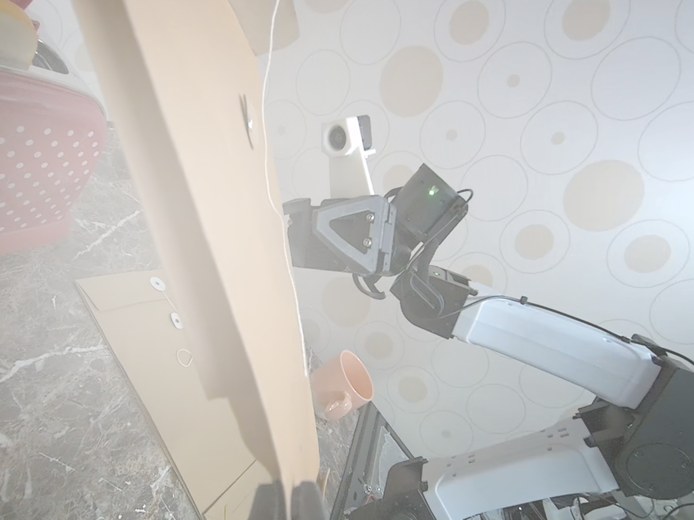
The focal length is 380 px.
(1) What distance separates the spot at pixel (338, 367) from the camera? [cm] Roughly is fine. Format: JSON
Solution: {"answer_cm": 64}
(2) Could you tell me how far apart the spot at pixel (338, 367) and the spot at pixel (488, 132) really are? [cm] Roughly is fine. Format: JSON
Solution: {"answer_cm": 45}
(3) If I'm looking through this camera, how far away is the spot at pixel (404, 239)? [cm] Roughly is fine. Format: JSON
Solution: {"answer_cm": 43}
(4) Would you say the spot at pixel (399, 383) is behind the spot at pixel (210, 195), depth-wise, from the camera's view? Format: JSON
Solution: {"answer": true}
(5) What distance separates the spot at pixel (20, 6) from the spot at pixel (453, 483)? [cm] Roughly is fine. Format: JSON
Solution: {"answer_cm": 62}
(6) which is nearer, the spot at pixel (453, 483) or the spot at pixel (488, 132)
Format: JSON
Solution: {"answer": "spot at pixel (453, 483)"}
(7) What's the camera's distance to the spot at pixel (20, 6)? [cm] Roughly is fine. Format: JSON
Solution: {"answer_cm": 28}
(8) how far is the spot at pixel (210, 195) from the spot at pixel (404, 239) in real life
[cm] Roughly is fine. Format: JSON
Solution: {"answer_cm": 37}
